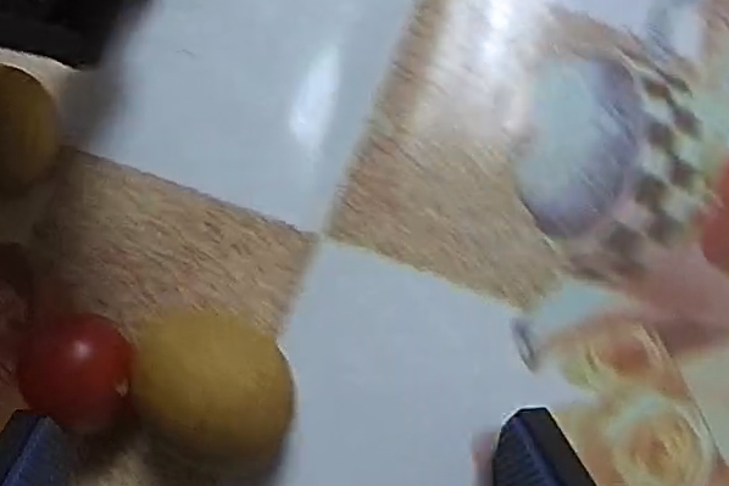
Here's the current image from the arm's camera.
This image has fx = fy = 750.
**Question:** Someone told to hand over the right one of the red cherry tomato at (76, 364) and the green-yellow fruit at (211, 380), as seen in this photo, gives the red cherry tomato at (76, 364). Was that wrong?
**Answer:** yes

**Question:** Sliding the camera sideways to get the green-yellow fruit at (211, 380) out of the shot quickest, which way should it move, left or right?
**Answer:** right

